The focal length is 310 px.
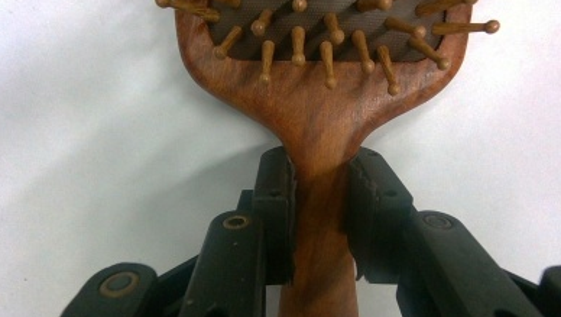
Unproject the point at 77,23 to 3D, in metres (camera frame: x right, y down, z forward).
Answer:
(-0.065, -0.043, 0.102)

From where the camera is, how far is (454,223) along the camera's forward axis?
6.6 centimetres

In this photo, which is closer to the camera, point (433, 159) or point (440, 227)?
point (440, 227)

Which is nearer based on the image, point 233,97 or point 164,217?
point 233,97

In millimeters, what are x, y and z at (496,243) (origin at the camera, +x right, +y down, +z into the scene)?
(83, 33, 117)

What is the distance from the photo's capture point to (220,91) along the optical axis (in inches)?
3.22

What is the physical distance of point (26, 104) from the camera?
0.10 meters

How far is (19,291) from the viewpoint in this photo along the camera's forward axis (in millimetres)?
114

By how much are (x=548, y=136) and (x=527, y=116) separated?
12mm

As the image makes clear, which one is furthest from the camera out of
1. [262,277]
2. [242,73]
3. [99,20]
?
[99,20]

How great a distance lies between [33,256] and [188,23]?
100 millimetres

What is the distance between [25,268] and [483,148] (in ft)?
0.56

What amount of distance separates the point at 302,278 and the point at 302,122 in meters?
0.04

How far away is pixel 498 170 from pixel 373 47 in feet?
0.24

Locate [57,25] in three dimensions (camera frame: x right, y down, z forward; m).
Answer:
(-0.071, -0.042, 0.102)

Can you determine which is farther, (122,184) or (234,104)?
(122,184)

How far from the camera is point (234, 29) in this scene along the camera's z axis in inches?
3.01

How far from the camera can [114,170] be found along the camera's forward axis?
10.9 centimetres

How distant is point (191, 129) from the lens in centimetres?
10.8

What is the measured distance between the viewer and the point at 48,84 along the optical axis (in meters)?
0.10

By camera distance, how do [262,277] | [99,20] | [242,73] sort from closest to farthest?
[262,277] → [242,73] → [99,20]

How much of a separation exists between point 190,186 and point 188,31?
53 millimetres

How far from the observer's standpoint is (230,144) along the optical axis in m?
0.11
